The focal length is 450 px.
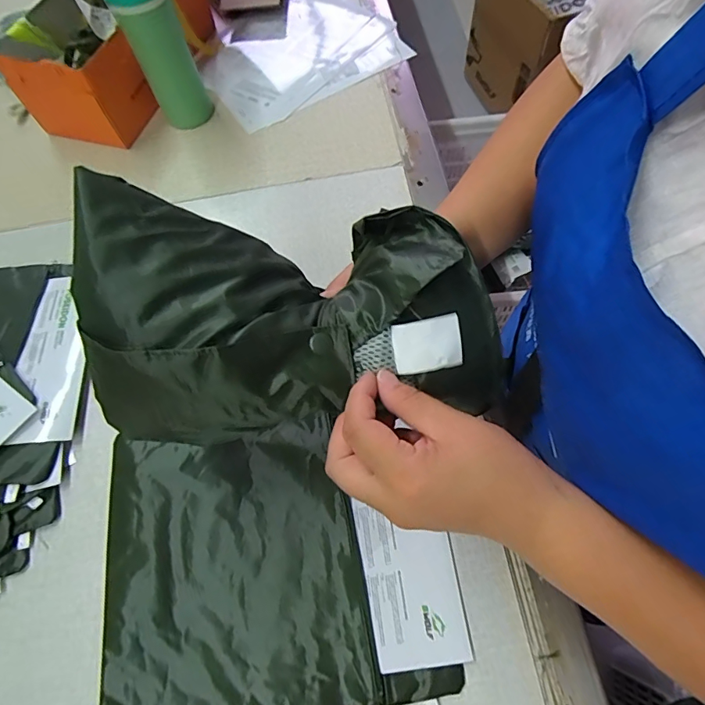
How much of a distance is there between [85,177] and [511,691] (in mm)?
470

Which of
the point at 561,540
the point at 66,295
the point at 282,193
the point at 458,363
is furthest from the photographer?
the point at 282,193

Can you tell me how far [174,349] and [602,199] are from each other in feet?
0.723

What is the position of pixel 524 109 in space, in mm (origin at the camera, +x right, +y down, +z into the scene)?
(135, -190, 350)

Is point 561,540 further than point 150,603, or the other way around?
point 150,603

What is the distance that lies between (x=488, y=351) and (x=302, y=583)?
0.270 m

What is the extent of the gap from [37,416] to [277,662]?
1.092ft

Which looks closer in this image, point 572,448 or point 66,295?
point 572,448

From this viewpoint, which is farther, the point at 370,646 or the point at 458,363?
the point at 370,646

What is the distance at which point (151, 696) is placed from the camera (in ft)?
1.203

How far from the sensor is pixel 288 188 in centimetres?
59.7

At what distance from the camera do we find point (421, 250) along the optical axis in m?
0.264

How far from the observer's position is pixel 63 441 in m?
0.452

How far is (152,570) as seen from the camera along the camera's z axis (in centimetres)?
40.3

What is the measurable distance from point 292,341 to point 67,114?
1.904ft

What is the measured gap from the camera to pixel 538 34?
5.939 ft

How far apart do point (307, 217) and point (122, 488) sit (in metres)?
0.371

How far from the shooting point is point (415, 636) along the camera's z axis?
0.370 meters

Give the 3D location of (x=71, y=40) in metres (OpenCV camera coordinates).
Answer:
(-0.400, -0.445, 0.637)

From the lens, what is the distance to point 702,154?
0.167 m

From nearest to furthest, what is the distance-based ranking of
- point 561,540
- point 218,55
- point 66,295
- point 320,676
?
point 561,540
point 320,676
point 66,295
point 218,55

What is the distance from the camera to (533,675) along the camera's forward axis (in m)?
0.359

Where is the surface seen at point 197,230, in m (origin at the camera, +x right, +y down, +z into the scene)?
(-0.093, -0.073, 0.268)
